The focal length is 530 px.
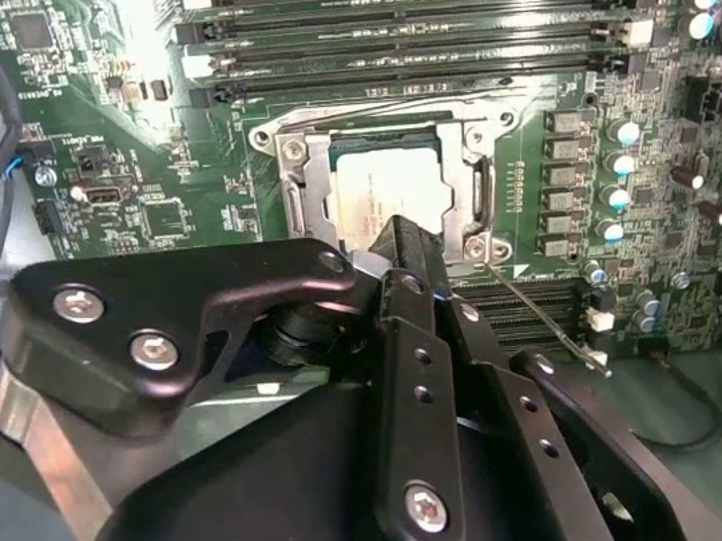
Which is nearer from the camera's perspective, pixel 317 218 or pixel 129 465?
pixel 129 465

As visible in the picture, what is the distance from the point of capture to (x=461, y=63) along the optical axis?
0.195m

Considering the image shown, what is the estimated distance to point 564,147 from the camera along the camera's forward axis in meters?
0.203

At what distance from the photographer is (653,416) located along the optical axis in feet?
0.731

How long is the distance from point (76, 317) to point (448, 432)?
0.053 metres

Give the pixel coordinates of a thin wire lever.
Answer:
[546,319]

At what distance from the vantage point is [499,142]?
0.209 m

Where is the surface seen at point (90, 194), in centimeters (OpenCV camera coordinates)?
(-10.4, -2.9, 20.4)

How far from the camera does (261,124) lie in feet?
0.675

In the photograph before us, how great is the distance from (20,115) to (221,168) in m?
0.072

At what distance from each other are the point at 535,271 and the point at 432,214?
0.191ft

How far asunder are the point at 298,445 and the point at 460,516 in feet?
0.076

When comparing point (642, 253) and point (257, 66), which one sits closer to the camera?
point (257, 66)

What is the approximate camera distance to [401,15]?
0.187 m

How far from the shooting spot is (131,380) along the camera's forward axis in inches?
2.53

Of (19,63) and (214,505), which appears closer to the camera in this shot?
(214,505)

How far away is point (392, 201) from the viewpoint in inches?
8.31

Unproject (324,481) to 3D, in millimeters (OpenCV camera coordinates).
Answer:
(-5, 27, 68)

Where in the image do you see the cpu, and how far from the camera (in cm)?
(392, 186), 20.8 cm
